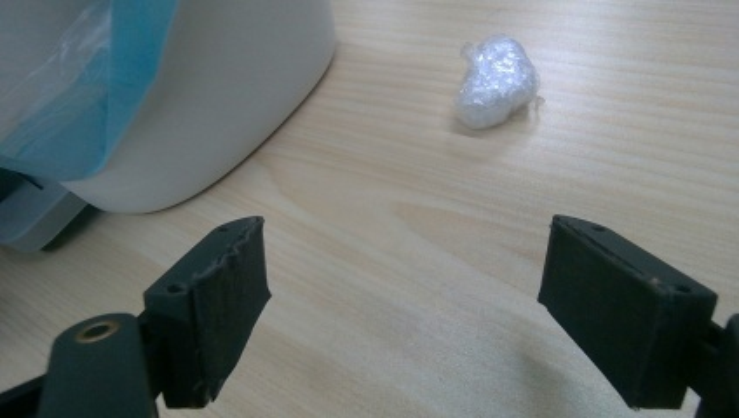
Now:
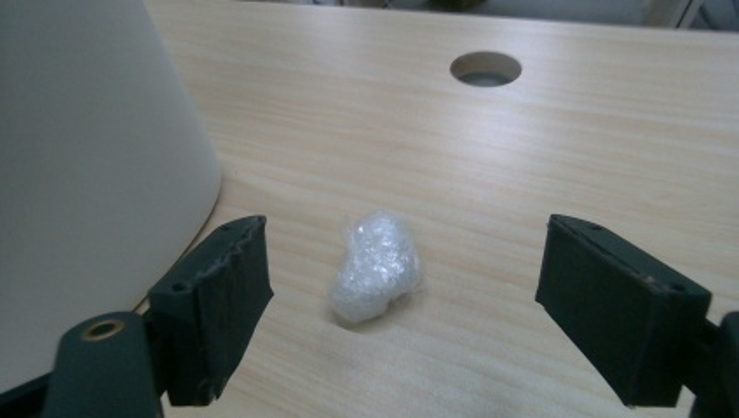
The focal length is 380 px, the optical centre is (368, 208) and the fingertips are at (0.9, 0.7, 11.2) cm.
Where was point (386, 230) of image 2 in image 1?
[508, 47]
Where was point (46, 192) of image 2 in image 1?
out of view
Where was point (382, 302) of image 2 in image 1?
[506, 108]
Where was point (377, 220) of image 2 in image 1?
[499, 40]
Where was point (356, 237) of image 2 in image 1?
[479, 55]
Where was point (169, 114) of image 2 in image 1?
out of view
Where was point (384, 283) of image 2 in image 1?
[509, 87]
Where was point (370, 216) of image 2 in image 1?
[491, 39]
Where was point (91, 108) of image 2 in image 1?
out of view
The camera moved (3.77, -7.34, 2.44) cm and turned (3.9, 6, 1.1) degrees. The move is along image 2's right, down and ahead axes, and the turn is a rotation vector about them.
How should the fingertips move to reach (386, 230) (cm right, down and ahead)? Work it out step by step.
Same point in image 1: (508, 47)
Lens distortion: small
Corrected for the turn = (508, 47) rotated by (-3.9, -6, -1.1) degrees = (459, 79)
Shift in y = 79 - 230 = -151 px
Pixels from centre = 79 - 208 = -129 px
Depth = (focal length * move down - pixels from centre * move ahead) / shift = (380 * (-7.34) - (-129) * 2.44) / (-151) = (-2789.2 - (-314.76)) / (-151) = -2474.44 / (-151) = 16.4 cm
Right of the camera = (x - centre x) * depth / focal length = (386 - 368) * 16.4 / 380 = 0.8 cm
Down from the camera = (y - centre y) * depth / focal length = (230 - 208) * 16.4 / 380 = 0.9 cm
From the fingertips = (right, down, depth) - fingertips = (0.8, 0.9, 16.4) - (0.9, 0.7, 11.2) = (-0.1, 0.2, 5.2) cm
Between the fingers? no
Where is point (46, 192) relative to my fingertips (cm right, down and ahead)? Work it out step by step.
Same point in image 1: out of view, so can't triangulate
Depth ≈ 12.5 cm
Right of the camera = (x - centre x) * depth / focal length = (46 - 368) * 12.5 / 380 = -10.6 cm
Down from the camera = (y - centre y) * depth / focal length = (192 - 208) * 12.5 / 380 = -0.5 cm
From the fingertips = (right, down, depth) - fingertips = (-10.6, -0.5, 12.5) - (0.9, 0.7, 11.2) = (-11.5, -1.2, 1.3) cm
Between the fingers? no
